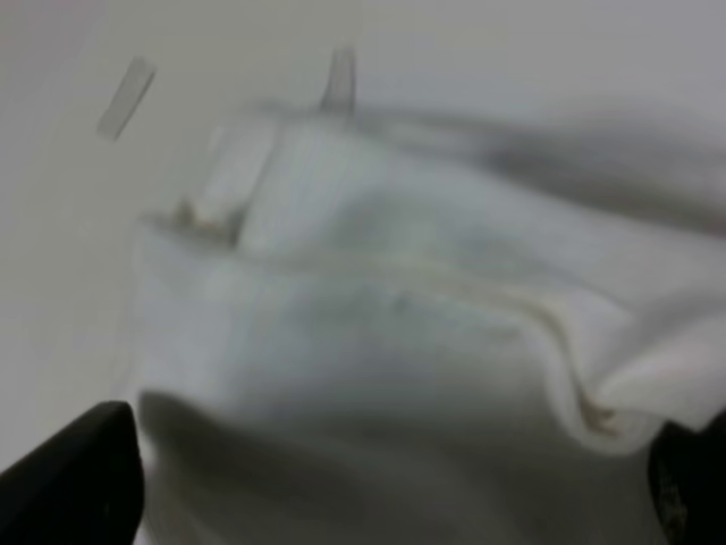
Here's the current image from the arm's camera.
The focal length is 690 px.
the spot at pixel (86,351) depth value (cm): 22.6
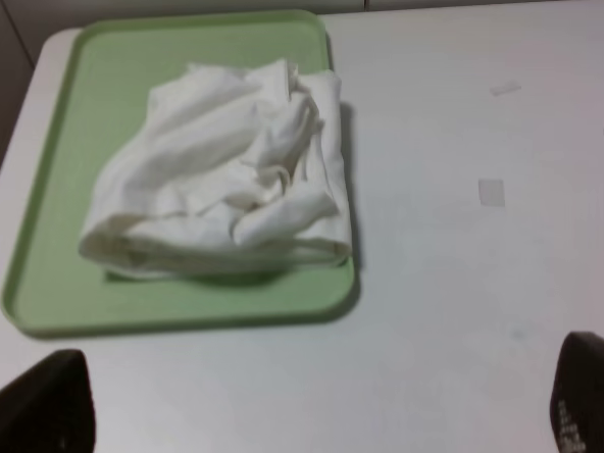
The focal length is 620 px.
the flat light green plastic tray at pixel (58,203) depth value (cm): 53.0
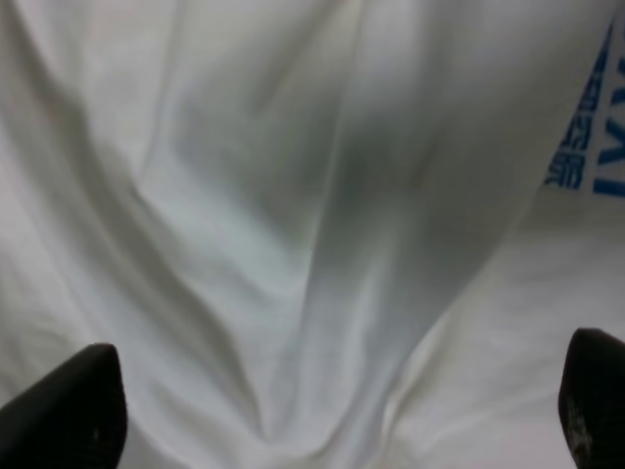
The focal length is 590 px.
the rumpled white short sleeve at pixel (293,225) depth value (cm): 19.0
